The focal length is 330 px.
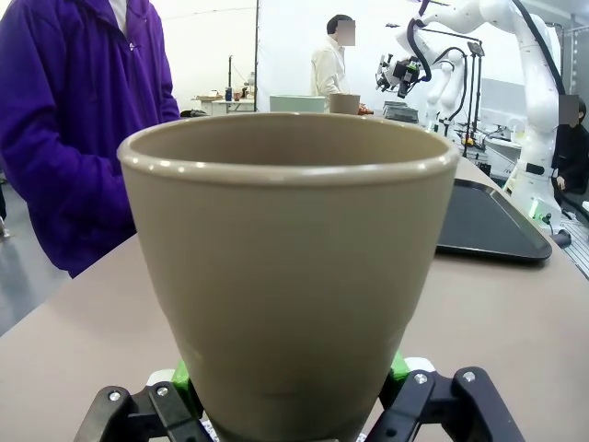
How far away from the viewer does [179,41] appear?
15.067ft

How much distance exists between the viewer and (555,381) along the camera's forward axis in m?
0.181

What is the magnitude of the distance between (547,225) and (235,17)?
5.046m

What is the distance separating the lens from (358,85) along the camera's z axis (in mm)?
3161

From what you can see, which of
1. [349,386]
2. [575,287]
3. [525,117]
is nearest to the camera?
[349,386]

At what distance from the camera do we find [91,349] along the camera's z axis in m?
0.213

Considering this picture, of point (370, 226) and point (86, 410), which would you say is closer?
point (370, 226)

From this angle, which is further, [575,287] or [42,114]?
[42,114]

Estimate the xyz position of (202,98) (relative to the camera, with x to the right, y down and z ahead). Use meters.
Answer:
(-1.230, -1.726, 4.221)

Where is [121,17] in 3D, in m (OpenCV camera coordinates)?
(-0.345, -0.416, 0.516)

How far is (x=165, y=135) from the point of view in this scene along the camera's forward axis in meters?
0.084

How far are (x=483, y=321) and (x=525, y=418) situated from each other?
0.361ft

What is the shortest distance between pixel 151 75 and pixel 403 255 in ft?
2.419

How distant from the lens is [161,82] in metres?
0.696

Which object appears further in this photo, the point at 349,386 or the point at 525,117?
the point at 525,117

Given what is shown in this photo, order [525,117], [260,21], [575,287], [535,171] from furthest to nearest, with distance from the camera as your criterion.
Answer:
[260,21], [525,117], [535,171], [575,287]

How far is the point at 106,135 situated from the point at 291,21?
318.5cm

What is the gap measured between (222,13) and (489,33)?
3813 mm

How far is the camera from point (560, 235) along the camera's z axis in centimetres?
67.7

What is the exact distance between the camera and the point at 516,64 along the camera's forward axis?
269.1cm

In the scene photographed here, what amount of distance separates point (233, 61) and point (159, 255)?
519.3 centimetres

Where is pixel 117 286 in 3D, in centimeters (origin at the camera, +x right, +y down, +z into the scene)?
(-17.2, 6.1, 29.1)

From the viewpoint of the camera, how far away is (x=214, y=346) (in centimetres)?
6.7
